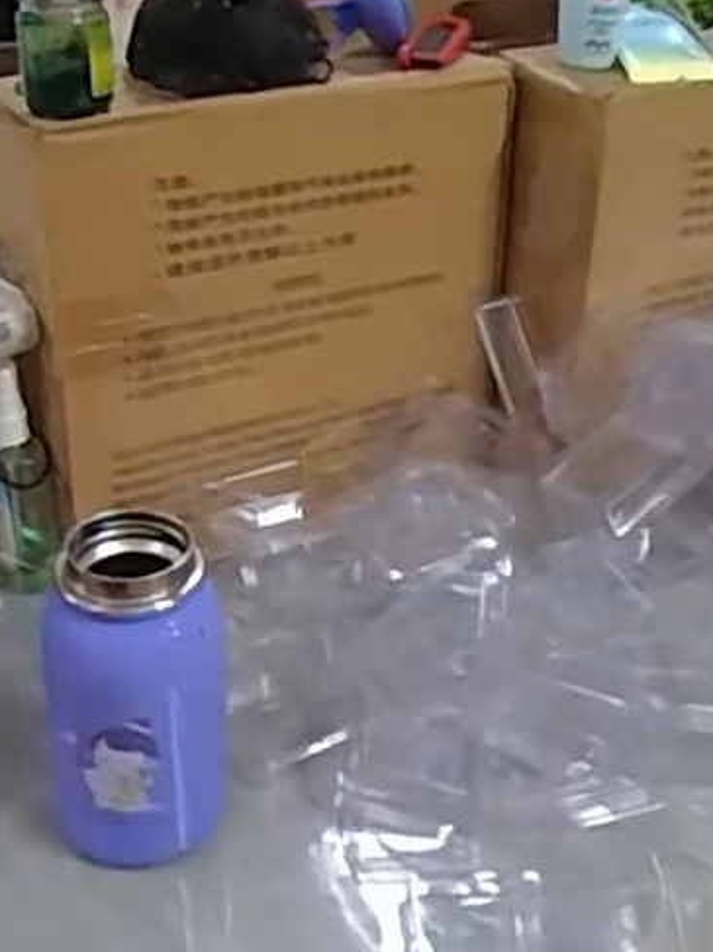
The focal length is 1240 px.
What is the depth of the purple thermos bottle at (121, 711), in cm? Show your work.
Edge pixels: (123, 509), (146, 866)
True span: about 15.0 cm
Span in pixels = sqrt((146 - 123)^2 + (866 - 509)^2) = 358 px
Depth = focal length * true span / span in pixels = 1240 * 15.0 / 358 = 52.0 cm
